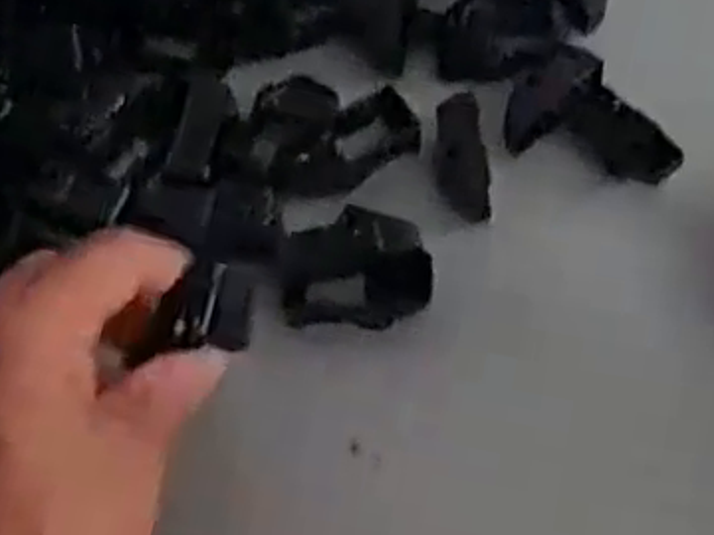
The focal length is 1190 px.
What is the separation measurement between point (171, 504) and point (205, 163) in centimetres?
11.9

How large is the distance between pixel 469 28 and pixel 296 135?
0.077 meters

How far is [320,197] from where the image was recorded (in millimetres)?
418

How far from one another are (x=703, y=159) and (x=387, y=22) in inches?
5.11

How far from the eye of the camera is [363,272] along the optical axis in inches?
15.67

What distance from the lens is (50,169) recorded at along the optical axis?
0.425 m

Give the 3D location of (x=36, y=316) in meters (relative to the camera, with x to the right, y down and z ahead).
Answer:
(-0.078, 0.011, 0.305)

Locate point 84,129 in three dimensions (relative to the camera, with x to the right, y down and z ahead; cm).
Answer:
(-9.6, -4.9, 43.0)

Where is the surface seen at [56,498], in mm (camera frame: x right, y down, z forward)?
(-68, 52, 288)

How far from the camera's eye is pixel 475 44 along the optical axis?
0.438 m

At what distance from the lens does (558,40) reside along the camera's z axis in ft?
1.420

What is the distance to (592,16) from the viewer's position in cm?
43.9

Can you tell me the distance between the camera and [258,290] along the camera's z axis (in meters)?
0.393

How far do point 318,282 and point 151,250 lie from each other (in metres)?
0.075

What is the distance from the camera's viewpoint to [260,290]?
0.394 meters

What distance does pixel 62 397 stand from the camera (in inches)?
11.84
